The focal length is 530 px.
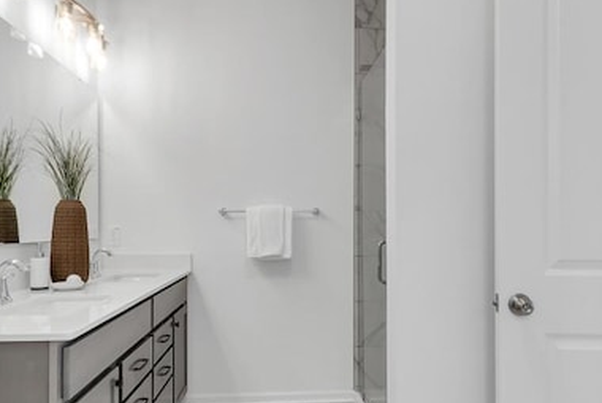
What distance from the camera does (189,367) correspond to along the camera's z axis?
10.5 ft

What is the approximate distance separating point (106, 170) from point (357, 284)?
1667 millimetres

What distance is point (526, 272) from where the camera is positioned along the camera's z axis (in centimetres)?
149

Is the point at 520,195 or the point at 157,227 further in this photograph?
the point at 157,227

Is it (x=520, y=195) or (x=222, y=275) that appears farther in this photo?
(x=222, y=275)

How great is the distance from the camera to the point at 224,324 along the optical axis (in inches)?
127

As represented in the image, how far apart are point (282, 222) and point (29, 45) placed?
155cm

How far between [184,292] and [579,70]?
2.35 meters

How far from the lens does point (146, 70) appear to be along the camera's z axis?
10.7 feet

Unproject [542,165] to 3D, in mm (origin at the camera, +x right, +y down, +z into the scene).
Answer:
(691, -100, 1498)

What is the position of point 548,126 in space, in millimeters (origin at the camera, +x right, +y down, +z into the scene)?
(711, -214, 1508)

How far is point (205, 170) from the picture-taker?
10.7 feet

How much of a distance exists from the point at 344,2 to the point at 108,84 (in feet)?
5.01

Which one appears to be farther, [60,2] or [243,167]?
[243,167]

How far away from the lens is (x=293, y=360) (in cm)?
323

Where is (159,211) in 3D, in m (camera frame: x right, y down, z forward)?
(-0.86, 0.07, 3.23)

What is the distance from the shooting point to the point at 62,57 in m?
2.74

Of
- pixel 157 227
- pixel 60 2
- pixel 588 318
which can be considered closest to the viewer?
pixel 588 318

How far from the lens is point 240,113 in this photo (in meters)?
3.29

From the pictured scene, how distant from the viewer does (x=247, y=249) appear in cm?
316

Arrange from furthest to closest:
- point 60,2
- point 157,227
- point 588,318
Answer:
point 157,227, point 60,2, point 588,318

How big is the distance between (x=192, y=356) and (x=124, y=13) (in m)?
2.10

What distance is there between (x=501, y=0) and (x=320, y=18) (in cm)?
195
